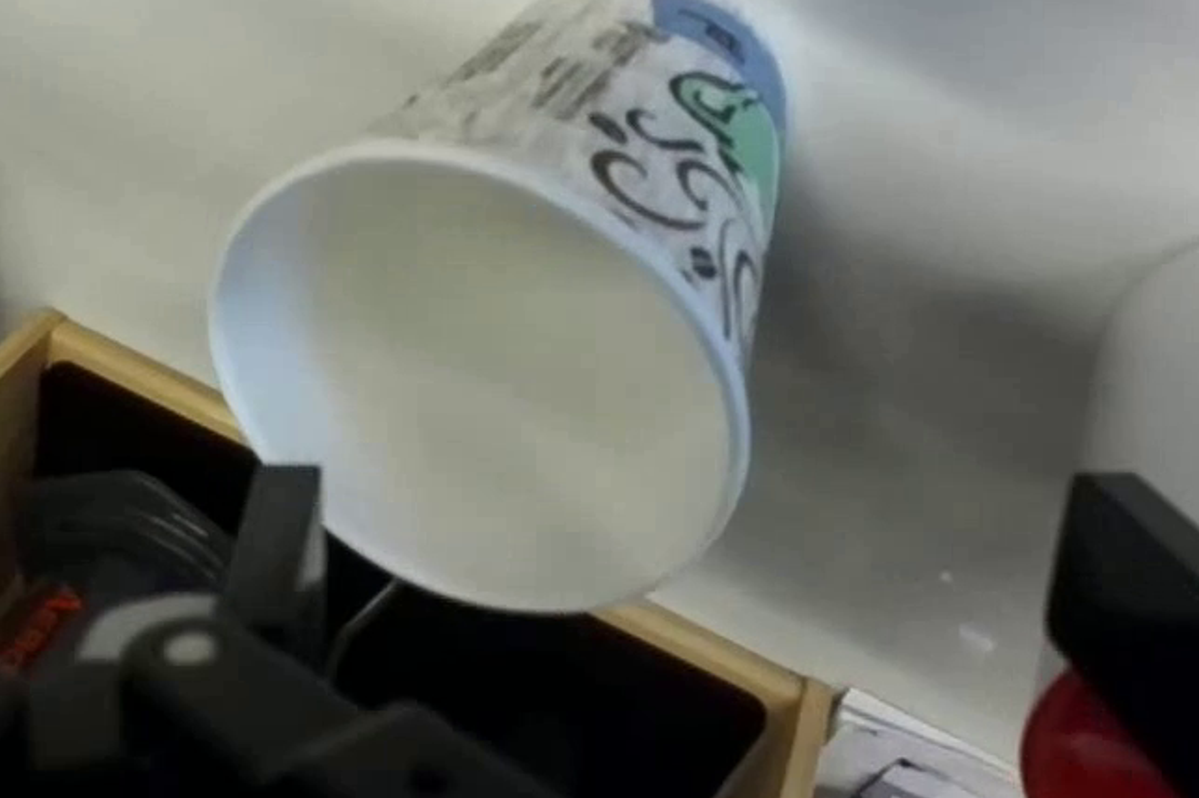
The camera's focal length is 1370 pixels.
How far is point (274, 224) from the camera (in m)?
0.208
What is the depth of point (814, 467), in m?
0.336
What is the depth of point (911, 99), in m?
0.276
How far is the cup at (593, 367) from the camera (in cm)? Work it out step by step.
True span ≈ 8.1 cm
Opposite edges: (409, 100), (712, 540)
Apparent span = √((712 - 409)² + (540 - 100)²) = 534 px
Distance from the camera = focal length × true span / apparent span = 1370 × 8.1 / 534 = 20.8 cm
